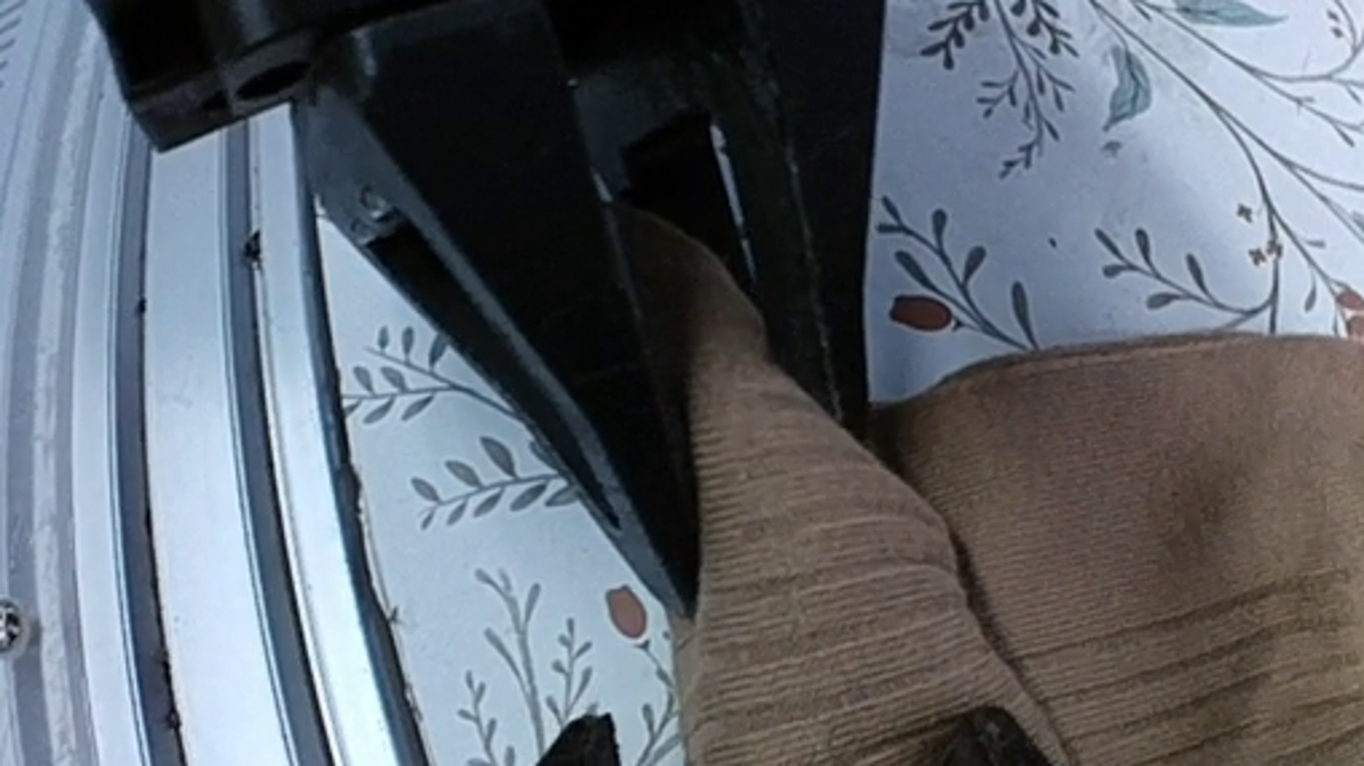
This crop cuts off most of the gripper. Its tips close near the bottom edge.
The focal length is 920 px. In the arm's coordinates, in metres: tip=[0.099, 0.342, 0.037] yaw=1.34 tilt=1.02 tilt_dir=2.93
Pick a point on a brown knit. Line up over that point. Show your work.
Brown knit: at (1204, 553)
Going straight down, the gripper lands at: (788, 753)
Error right in the image ≈ 0.061 m
Error up in the image ≈ 0.026 m
Image right, in the arm's axes = (cos(yaw), sin(yaw)) = (cos(1.34), sin(1.34)) = (0.229, 0.973)
Image up, in the arm's axes = (-sin(yaw), cos(yaw)) = (-0.973, 0.229)
Move = error right × image right + error up × image up = 0.061 × (0.229, 0.973) + 0.026 × (-0.973, 0.229) = (-0.011, 0.065) m
New position = tip + move = (0.099, 0.342) + (-0.011, 0.065) = (0.088, 0.407) m
Length of the move = √((-0.011)² + 0.065²) = 0.066 m
Lined up already (within 0.02 m)? 0.066 ≥ 0.02, so no
